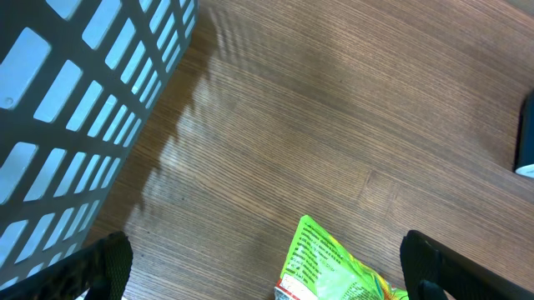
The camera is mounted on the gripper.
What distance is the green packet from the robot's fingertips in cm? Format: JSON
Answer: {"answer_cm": 18.2}
